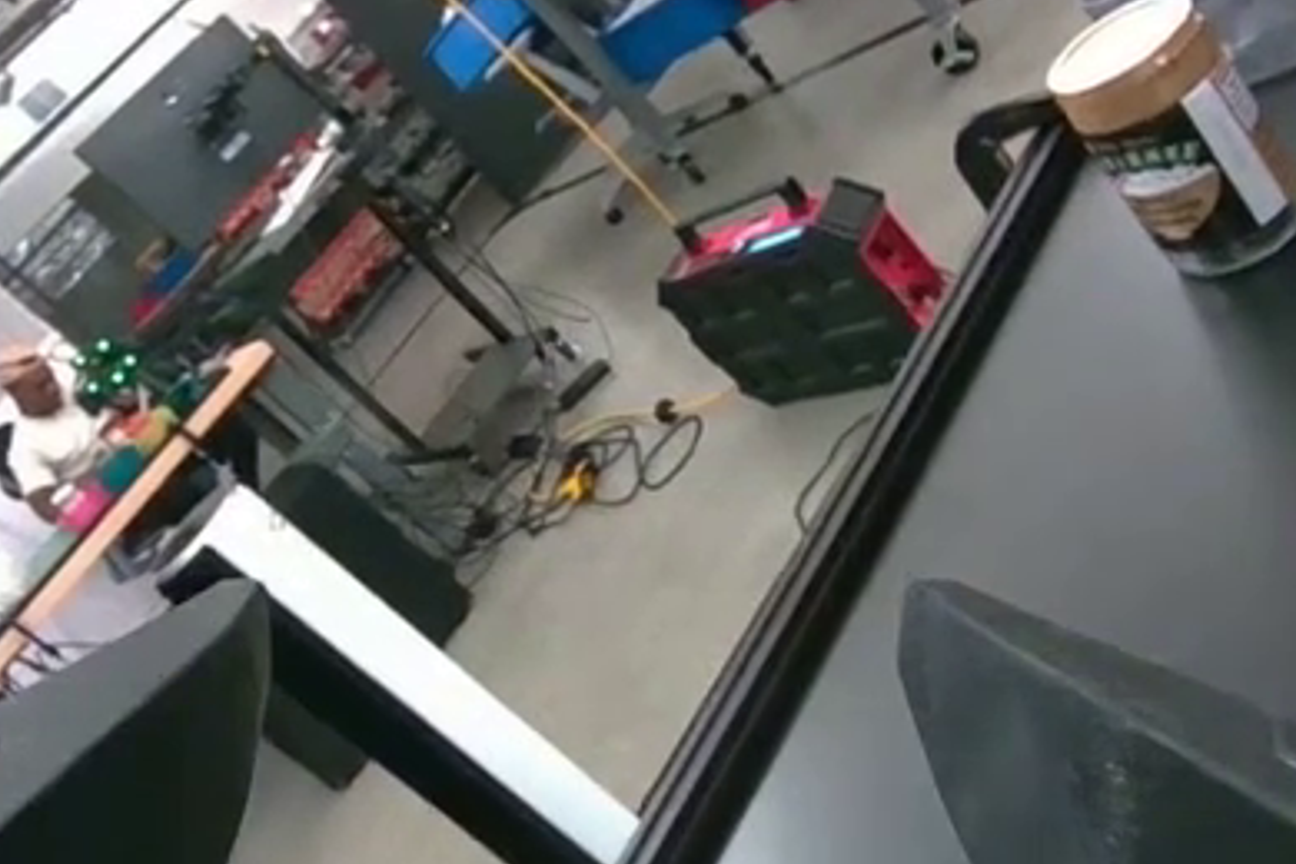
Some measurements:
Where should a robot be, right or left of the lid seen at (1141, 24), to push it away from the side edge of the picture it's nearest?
Right.
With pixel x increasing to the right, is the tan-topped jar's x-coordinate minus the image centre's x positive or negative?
Positive.
